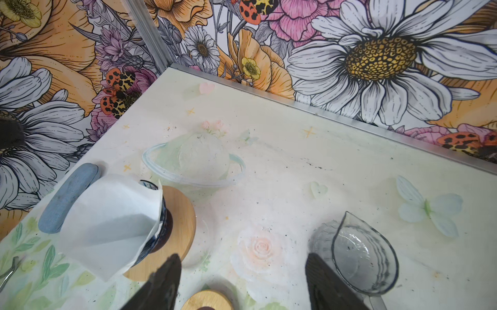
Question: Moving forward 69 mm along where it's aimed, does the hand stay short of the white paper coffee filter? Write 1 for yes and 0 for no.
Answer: 1

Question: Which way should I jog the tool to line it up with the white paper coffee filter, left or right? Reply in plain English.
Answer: Left, that's it.

